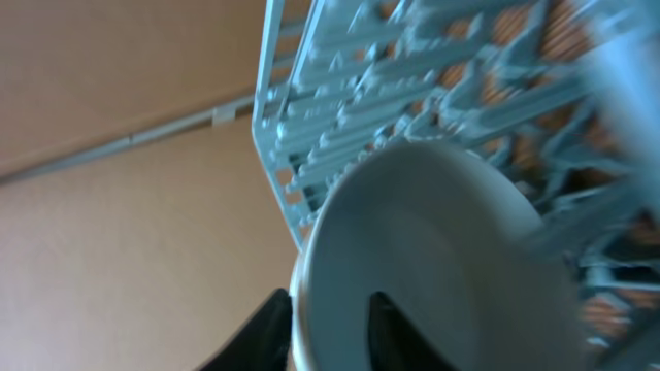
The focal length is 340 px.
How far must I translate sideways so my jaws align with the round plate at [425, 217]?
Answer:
4.5 centimeters right
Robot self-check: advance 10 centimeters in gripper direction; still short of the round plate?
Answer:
no
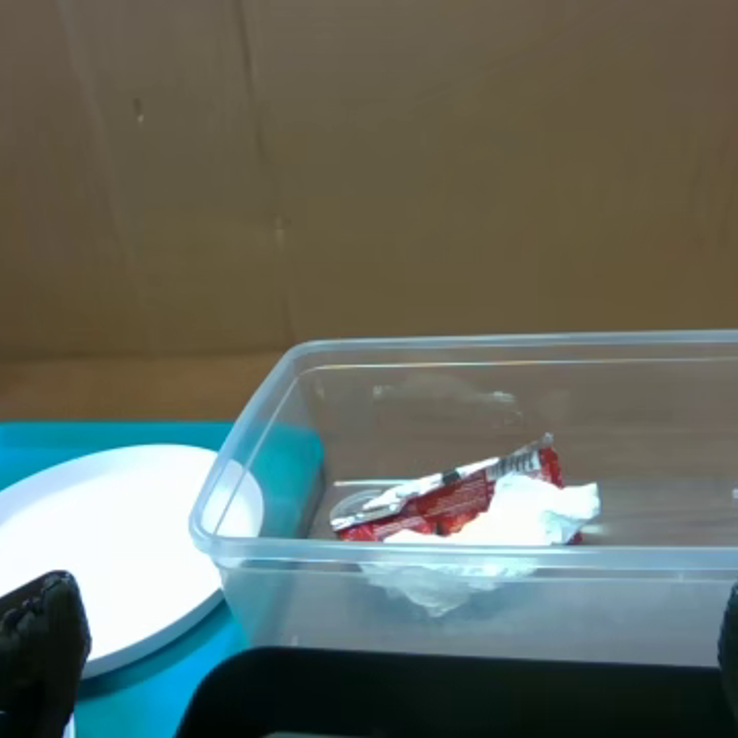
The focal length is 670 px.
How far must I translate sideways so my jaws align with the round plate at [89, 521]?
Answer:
19.5 centimeters left
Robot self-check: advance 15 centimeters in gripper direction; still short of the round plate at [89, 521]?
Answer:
yes
